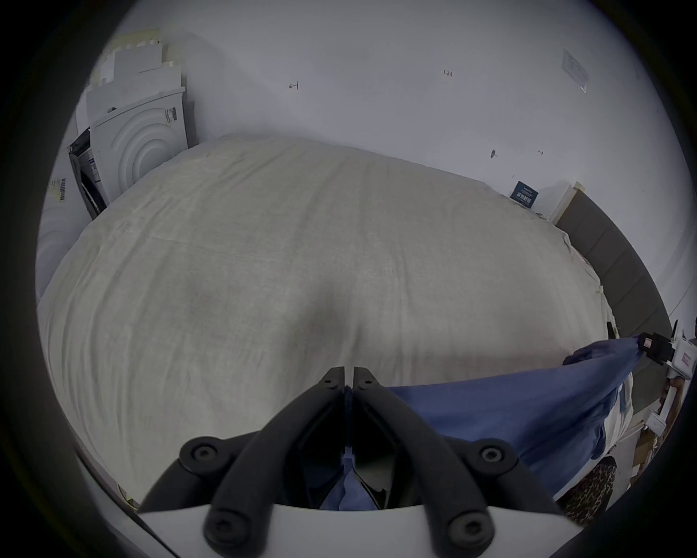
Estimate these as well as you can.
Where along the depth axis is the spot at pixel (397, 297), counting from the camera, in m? approximately 0.290m
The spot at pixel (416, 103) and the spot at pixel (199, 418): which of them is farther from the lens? the spot at pixel (416, 103)
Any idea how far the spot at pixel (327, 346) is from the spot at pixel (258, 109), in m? approximately 1.109m
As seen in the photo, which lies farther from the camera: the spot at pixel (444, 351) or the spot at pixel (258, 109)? the spot at pixel (258, 109)
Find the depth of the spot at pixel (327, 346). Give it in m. approximately 0.232m
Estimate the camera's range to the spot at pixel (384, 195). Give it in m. approximately 0.479m
